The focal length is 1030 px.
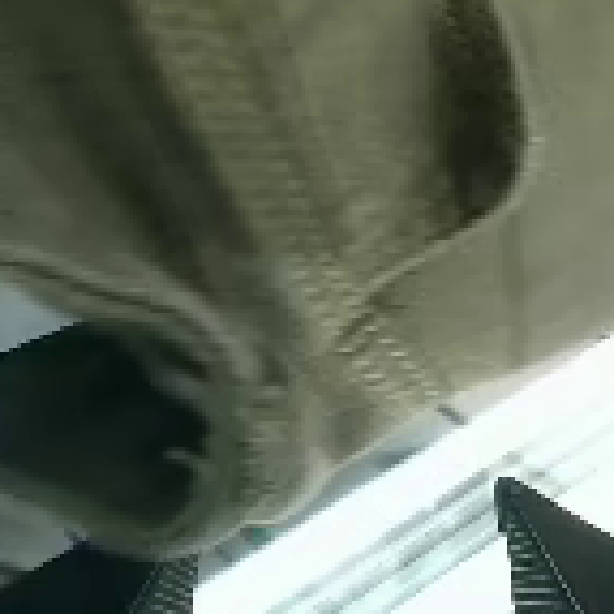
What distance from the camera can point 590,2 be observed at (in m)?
0.20

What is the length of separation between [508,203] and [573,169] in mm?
25

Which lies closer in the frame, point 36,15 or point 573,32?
point 36,15

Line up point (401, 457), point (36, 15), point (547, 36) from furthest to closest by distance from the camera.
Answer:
point (401, 457) → point (547, 36) → point (36, 15)

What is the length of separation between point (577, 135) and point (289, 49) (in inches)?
3.04

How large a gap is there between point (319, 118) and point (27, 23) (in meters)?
0.05

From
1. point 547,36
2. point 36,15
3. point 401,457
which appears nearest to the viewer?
point 36,15

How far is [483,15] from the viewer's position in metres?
0.18

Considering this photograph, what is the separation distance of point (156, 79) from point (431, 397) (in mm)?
95

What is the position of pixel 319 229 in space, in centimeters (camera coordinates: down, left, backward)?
(-1.3, -0.2, -17.9)

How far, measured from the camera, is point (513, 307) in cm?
22.1

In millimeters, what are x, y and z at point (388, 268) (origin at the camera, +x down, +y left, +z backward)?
(-7, -15, -194)

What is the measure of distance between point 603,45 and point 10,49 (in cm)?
12.0

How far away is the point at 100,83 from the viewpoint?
15.0cm

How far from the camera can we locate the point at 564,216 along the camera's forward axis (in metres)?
0.22

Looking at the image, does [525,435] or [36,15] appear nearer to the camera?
[36,15]

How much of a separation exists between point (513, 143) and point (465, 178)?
11mm

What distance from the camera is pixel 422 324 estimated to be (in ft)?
0.68

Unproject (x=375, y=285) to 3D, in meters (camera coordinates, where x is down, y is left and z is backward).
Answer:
(-0.004, -0.013, -0.194)

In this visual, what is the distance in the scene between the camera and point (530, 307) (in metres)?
0.22

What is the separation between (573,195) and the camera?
21.8 cm

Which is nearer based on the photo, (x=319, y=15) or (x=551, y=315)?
(x=319, y=15)

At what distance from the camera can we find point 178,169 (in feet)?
0.52
